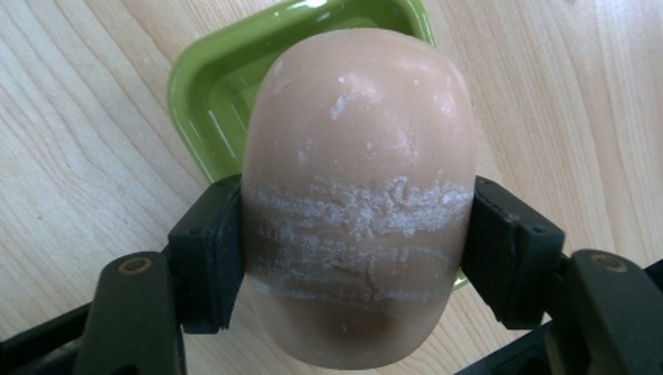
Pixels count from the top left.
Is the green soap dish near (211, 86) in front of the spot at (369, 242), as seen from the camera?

no

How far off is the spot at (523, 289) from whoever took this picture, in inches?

2.8 in

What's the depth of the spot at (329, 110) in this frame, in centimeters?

6.7 cm

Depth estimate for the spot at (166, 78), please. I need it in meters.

0.138 m

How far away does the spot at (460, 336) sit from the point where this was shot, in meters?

0.200 m

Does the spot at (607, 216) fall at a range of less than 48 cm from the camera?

yes

